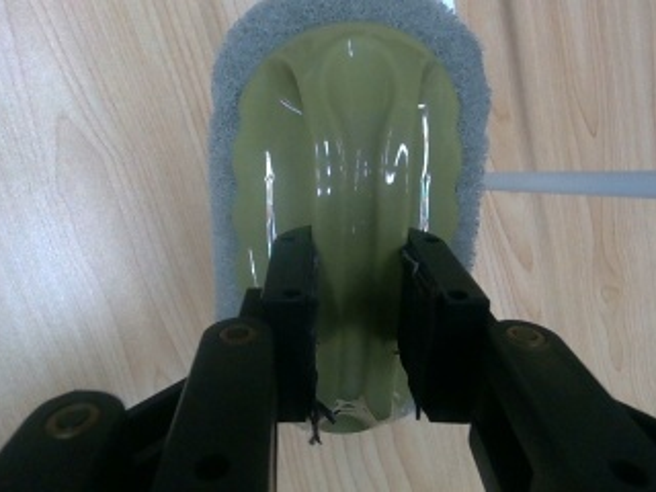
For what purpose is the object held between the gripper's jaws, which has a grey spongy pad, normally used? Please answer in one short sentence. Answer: It is normally used for scrubbing surfaces clean.
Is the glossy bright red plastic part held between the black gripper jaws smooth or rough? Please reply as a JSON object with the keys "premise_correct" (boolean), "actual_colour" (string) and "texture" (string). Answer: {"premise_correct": false, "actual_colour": "olive green", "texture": "smooth"}
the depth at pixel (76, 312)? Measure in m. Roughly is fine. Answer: About 0.20 m
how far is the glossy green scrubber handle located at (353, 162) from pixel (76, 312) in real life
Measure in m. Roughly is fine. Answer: About 0.17 m
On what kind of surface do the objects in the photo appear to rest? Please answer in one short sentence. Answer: They appear to rest on a light-coloured surface with a wood-grain pattern.
